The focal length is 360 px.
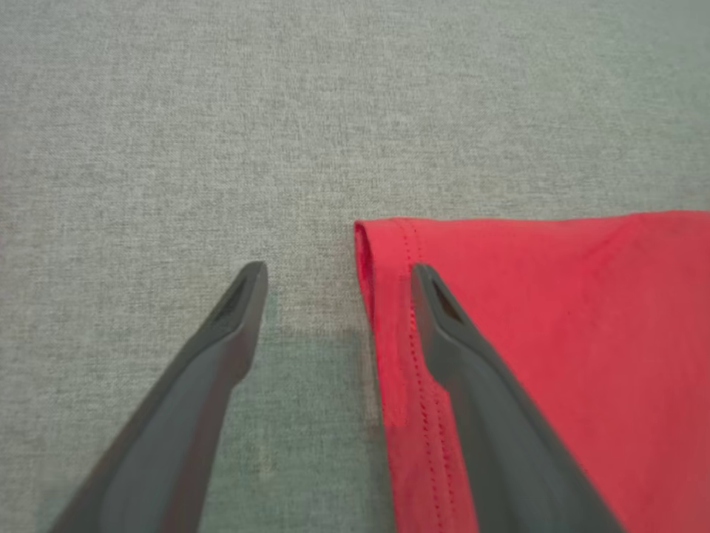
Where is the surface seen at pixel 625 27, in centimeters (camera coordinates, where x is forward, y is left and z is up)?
(20.9, -15.7, 13.8)

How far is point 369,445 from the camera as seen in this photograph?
0.402 feet

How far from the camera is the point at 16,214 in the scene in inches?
4.66

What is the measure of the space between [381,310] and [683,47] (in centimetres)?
25.0

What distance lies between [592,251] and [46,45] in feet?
0.808

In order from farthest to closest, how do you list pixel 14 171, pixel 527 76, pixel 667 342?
pixel 527 76
pixel 667 342
pixel 14 171

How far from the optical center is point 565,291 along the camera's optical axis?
0.145 m

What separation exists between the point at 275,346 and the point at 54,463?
0.252 ft

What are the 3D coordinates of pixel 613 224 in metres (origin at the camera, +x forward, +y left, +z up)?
(0.160, -0.110, 0.018)

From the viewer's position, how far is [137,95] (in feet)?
0.455

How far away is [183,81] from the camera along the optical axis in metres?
0.144

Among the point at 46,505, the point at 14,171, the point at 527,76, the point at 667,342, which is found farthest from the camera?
the point at 527,76

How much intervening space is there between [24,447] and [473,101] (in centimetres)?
21.7

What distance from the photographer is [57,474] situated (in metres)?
0.103

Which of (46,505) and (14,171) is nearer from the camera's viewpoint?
(46,505)

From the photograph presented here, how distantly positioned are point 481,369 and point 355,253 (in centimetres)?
7.3

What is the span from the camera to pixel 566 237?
0.151 metres

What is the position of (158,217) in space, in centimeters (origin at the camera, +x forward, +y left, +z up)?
(12.7, 7.2, 1.8)

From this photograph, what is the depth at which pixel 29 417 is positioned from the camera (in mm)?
105

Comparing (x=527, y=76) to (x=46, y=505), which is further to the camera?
(x=527, y=76)

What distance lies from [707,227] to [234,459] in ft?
0.689

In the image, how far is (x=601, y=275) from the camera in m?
0.150
